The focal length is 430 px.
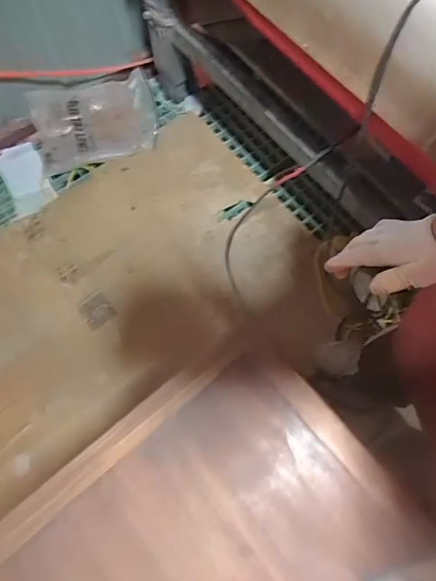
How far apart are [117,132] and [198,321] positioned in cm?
58.7

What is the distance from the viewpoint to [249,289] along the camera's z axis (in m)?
1.150

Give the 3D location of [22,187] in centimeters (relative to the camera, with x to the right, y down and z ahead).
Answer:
(-55.1, -29.4, 123.7)

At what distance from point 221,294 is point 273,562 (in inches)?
30.71

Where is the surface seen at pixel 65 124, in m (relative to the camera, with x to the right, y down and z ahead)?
(-0.435, -0.476, 1.239)

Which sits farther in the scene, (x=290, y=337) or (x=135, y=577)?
(x=290, y=337)

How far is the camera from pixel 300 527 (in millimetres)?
439

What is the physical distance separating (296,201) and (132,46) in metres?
0.677

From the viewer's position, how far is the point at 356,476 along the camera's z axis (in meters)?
0.448

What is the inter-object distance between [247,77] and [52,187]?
0.634 metres

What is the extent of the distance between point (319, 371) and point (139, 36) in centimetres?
107.1

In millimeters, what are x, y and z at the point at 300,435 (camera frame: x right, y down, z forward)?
(90, 157, 467)

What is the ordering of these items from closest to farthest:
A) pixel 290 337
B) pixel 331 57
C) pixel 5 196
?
pixel 331 57
pixel 290 337
pixel 5 196

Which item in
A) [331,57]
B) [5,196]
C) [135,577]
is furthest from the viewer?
[5,196]

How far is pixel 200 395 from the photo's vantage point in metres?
0.483

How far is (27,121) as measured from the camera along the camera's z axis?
3.981 ft

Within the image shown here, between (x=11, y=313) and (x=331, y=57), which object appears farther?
(x=11, y=313)

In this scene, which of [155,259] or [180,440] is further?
[155,259]

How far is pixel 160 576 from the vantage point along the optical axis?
434 mm

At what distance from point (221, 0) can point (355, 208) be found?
631 mm

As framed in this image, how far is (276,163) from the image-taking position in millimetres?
1286

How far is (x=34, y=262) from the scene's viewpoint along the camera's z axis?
1.135m

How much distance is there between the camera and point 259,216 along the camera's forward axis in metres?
1.229
